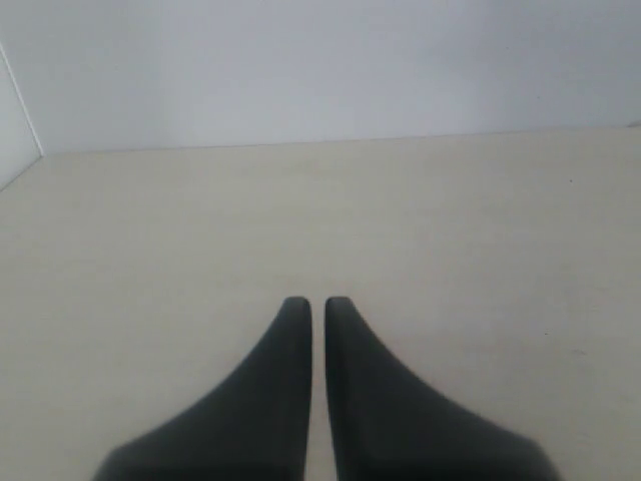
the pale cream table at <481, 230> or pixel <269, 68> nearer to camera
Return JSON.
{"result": "pale cream table at <481, 230>"}
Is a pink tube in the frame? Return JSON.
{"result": false}
